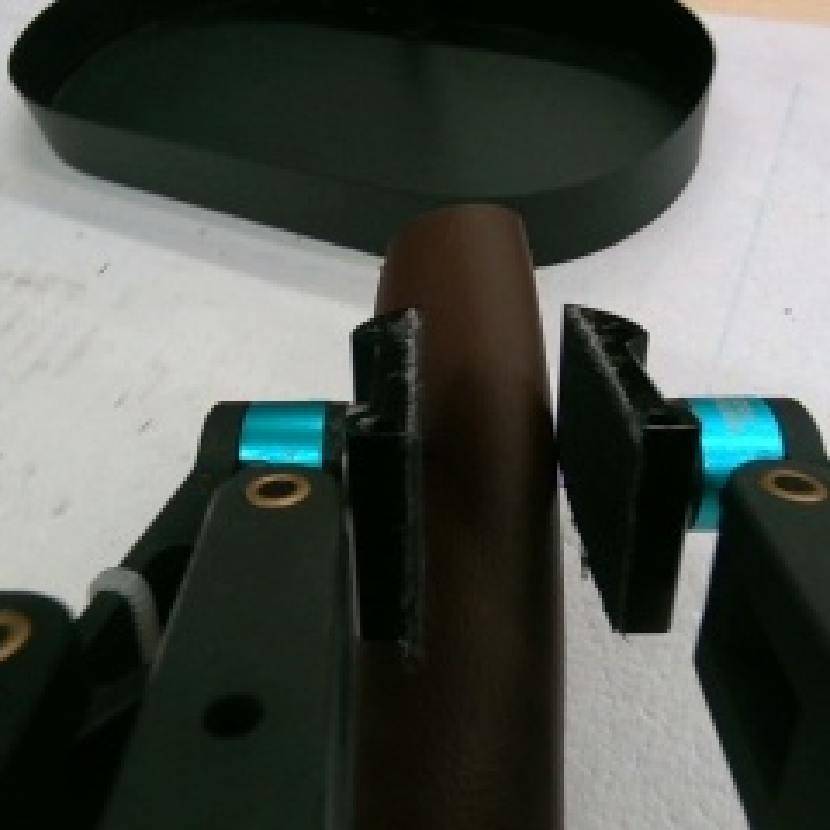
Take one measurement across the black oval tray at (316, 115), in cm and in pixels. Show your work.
True span ≈ 24.4 cm
Edges: (46, 131), (700, 131)
Span in the image = 700 − 46 = 654 px
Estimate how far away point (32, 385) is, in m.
0.237
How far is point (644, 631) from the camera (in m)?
0.091
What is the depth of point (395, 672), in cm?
9.5
